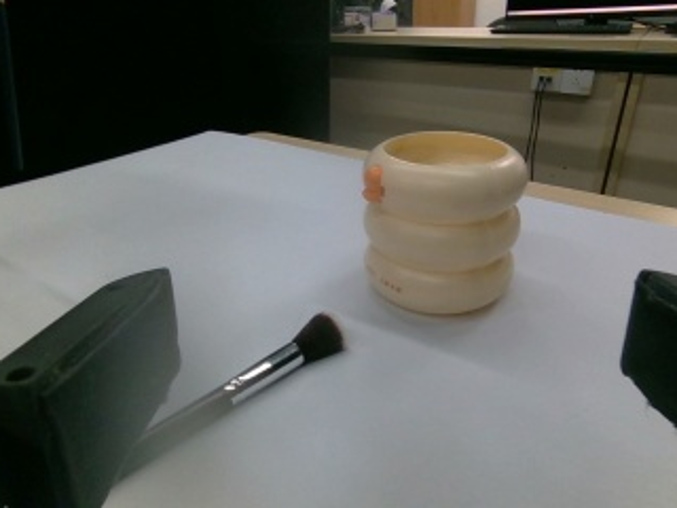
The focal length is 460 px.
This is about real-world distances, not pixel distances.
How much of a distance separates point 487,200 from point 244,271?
19.2 cm

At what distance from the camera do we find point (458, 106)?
5.187 feet

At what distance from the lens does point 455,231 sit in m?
0.264

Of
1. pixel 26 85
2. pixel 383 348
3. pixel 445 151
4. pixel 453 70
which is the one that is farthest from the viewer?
pixel 453 70

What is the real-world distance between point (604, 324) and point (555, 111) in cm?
133.2

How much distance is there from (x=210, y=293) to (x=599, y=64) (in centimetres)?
103.6

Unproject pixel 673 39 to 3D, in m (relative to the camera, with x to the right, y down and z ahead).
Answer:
(0.909, -0.583, 1.199)

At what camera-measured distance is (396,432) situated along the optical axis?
0.217 metres

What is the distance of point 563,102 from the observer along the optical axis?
1.381 meters

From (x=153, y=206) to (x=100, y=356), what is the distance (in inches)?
17.77

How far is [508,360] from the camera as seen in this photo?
0.256m

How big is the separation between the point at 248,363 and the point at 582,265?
25.6 cm

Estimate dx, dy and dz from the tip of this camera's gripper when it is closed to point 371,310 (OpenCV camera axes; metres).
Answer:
(0.009, 0.031, 0.194)

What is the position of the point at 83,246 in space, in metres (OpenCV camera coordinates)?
(-0.222, -0.006, 0.408)

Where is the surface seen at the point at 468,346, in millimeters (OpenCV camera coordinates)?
(77, 55, 270)

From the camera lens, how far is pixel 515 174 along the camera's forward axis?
10.31 inches

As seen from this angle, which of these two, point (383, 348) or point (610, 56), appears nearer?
point (383, 348)

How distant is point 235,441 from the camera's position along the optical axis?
219 millimetres

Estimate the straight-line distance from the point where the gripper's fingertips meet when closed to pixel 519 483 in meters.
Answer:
0.135

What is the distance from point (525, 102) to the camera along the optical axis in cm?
144.2

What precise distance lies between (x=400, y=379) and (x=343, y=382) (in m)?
0.031

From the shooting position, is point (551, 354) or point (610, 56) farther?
point (610, 56)

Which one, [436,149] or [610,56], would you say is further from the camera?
[610,56]

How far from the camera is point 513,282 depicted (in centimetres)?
32.6

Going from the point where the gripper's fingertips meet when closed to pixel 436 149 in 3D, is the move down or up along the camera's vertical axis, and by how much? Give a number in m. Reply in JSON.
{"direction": "up", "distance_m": 0.081}

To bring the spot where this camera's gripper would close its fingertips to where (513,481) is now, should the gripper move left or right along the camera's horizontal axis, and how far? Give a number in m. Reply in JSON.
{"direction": "right", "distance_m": 0.061}

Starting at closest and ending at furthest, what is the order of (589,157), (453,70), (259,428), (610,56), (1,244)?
(259,428), (1,244), (610,56), (589,157), (453,70)
